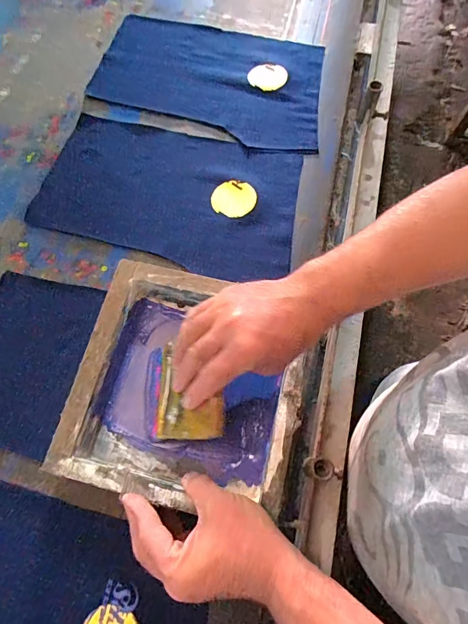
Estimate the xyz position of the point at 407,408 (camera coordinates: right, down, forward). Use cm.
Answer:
(15.7, 8.7, 36.0)

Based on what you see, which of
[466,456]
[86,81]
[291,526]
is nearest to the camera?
[466,456]

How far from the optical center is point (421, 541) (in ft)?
1.000

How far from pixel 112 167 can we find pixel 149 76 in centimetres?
17.3

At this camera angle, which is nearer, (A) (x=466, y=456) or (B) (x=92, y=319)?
(A) (x=466, y=456)

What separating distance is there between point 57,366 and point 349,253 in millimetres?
351

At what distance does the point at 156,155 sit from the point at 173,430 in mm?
392

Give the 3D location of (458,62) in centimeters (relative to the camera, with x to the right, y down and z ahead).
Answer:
(109.8, -122.1, 195.0)

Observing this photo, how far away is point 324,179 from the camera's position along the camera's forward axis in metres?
0.587

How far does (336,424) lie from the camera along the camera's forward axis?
0.450 m

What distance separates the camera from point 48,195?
56.3 cm

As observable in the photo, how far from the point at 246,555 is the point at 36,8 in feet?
2.895

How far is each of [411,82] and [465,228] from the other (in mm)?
1815

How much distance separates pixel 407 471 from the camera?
1.075 feet

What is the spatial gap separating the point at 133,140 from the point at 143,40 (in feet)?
0.680

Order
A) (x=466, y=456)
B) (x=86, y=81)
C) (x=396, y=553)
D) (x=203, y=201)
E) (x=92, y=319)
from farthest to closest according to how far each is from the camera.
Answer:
(x=86, y=81) > (x=203, y=201) > (x=92, y=319) > (x=396, y=553) > (x=466, y=456)

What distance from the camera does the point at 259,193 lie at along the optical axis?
555 millimetres

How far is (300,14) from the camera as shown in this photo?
2.262ft

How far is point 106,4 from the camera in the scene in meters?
0.700

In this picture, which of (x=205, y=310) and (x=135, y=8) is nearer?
(x=205, y=310)

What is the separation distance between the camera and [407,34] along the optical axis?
187.5 cm

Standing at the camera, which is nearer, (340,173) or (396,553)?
(396,553)

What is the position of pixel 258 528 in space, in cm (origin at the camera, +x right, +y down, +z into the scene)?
(2.1, 18.3, 33.7)
